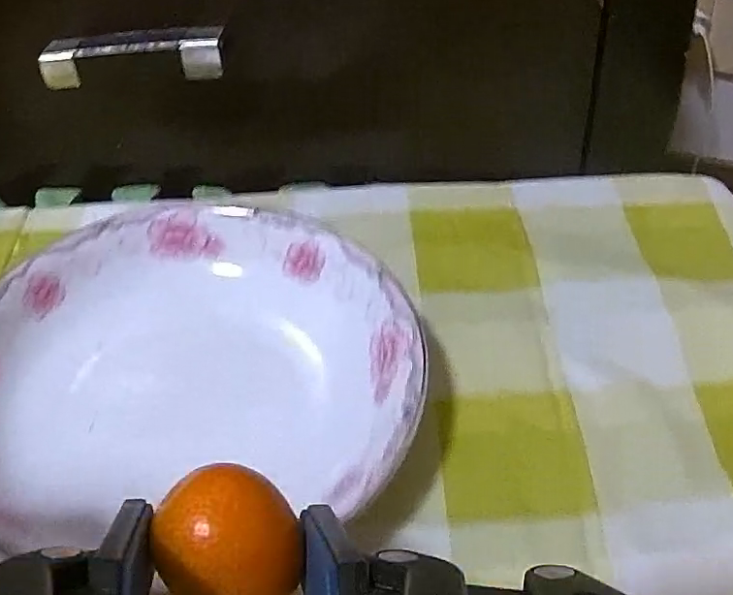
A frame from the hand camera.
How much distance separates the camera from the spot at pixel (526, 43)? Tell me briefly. Roughly 32.7 centimetres from the viewpoint.
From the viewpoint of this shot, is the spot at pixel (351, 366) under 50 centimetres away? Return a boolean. true
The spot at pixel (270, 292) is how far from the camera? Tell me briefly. 30.2 centimetres, roughly.
